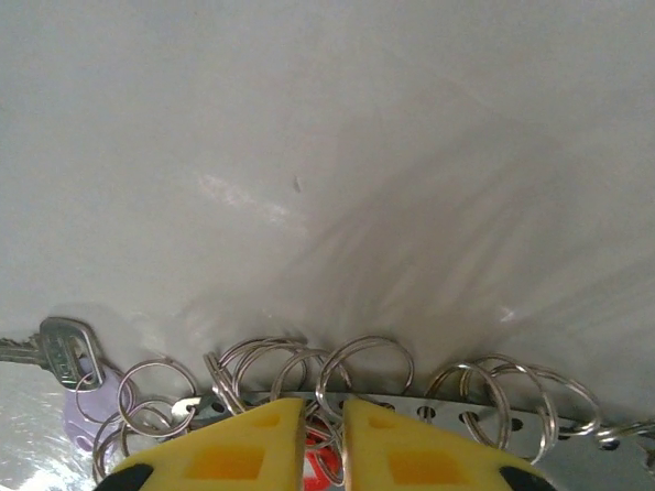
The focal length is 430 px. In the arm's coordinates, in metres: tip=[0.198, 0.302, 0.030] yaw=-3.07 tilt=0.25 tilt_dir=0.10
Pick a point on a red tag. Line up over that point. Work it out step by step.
Red tag: at (314, 466)
Going straight down, the gripper lands at: (336, 382)
Offset right in the picture ≈ -0.005 m
Offset up in the picture ≈ -0.026 m
Picture right, in the arm's axes = (cos(yaw), sin(yaw)) = (cos(-3.07), sin(-3.07)) = (-0.997, -0.072)
Picture up, in the arm's axes = (-sin(yaw), cos(yaw)) = (0.072, -0.997)
Move = offset right * picture right + offset up * picture up = -0.005 * (-0.997, -0.072) + (-0.026) * (0.072, -0.997) = (0.003, 0.026) m
Target = tip + move = (0.198, 0.302) + (0.003, 0.026) = (0.201, 0.328) m
Length of the move = sqrt(0.003^2 + 0.026^2) = 0.026 m
Lined up already (within 0.02 m)? 0.026 >= 0.02, so no
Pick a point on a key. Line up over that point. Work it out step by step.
Key: at (62, 347)
Going straight down, the gripper lands at: (336, 382)
Offset right in the picture ≈ -0.087 m
Offset up in the picture ≈ -0.010 m (measured parallel to the ground, though from here the point appears above the landing spot)
Picture right, in the arm's axes = (cos(yaw), sin(yaw)) = (cos(-3.07), sin(-3.07)) = (-0.997, -0.072)
Picture up, in the arm's axes = (-sin(yaw), cos(yaw)) = (0.072, -0.997)
Move = offset right * picture right + offset up * picture up = -0.087 * (-0.997, -0.072) + (-0.010) * (0.072, -0.997) = (0.086, 0.016) m
Target = tip + move = (0.198, 0.302) + (0.086, 0.016) = (0.284, 0.318) m
Length of the move = sqrt(0.086^2 + 0.016^2) = 0.087 m
Lined up already (within 0.02 m)? 0.087 >= 0.02, so no
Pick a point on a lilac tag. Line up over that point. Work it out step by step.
Lilac tag: at (84, 408)
Going straight down, the gripper lands at: (336, 382)
Offset right in the picture ≈ -0.089 m
Offset up in the picture ≈ -0.038 m
Picture right, in the arm's axes = (cos(yaw), sin(yaw)) = (cos(-3.07), sin(-3.07)) = (-0.997, -0.072)
Picture up, in the arm's axes = (-sin(yaw), cos(yaw)) = (0.072, -0.997)
Move = offset right * picture right + offset up * picture up = -0.089 * (-0.997, -0.072) + (-0.038) * (0.072, -0.997) = (0.086, 0.044) m
Target = tip + move = (0.198, 0.302) + (0.086, 0.044) = (0.284, 0.346) m
Length of the move = sqrt(0.086^2 + 0.044^2) = 0.097 m
Lined up already (within 0.02 m)? 0.097 >= 0.02, so no
